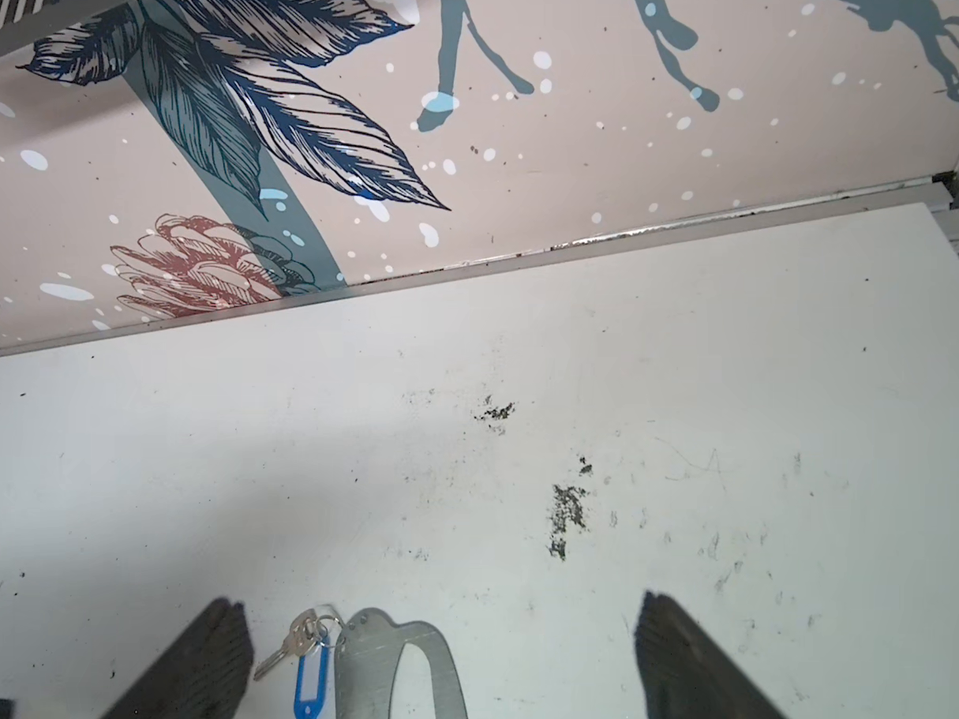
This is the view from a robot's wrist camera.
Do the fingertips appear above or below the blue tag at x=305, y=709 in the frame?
Above.
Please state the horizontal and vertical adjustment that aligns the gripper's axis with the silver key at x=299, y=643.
Left: 10.1 cm, then down: 26.9 cm.
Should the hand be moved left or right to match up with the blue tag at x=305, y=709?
Left.
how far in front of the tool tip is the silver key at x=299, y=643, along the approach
17.7 cm.
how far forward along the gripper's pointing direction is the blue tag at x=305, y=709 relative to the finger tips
14.3 cm.
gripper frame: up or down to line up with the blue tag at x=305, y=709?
Down.
